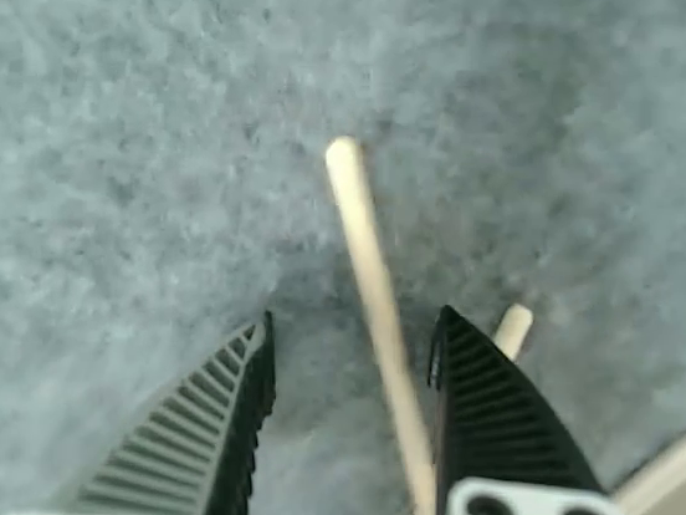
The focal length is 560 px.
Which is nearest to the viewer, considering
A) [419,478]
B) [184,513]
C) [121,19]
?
[184,513]

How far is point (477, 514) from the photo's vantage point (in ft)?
0.25

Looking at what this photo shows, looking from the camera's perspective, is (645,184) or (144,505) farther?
(645,184)

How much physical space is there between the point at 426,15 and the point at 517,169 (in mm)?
38

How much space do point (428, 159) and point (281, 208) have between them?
0.03m

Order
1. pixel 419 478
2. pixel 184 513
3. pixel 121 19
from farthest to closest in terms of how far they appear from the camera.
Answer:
pixel 419 478, pixel 121 19, pixel 184 513

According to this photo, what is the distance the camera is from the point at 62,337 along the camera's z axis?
0.387 feet

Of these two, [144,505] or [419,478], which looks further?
[419,478]

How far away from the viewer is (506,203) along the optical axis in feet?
0.41

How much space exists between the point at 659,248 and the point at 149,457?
0.395ft

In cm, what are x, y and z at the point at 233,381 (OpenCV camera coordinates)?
(-2.0, 2.3, 10.3)

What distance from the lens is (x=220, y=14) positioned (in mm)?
109

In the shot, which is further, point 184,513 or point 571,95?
point 571,95

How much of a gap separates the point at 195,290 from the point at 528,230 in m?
0.08

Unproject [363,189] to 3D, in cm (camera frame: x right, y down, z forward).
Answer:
(0.4, -1.4, 11.7)

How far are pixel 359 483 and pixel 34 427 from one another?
0.08m

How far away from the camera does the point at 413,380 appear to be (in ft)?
0.44

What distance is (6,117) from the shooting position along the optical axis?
107mm

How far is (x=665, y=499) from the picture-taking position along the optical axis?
0.15 meters

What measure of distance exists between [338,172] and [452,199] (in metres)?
0.03

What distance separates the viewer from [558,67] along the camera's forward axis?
121 mm

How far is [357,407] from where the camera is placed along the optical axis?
133 millimetres

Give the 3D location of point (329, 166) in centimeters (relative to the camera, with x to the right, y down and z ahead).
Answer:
(-0.3, -1.9, 11.6)
